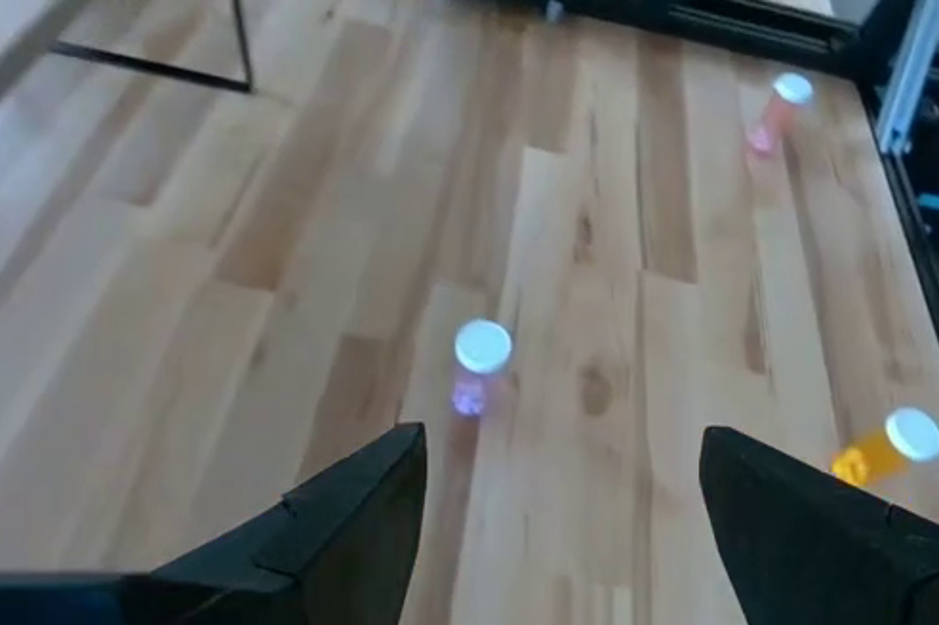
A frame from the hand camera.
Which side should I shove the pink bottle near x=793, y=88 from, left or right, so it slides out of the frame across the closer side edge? left
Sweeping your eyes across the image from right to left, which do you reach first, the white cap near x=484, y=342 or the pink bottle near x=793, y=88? the pink bottle
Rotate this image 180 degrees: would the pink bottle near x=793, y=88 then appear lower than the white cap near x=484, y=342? yes
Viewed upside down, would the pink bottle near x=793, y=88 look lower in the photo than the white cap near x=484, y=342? yes
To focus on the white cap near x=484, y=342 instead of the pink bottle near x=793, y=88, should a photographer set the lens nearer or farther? nearer
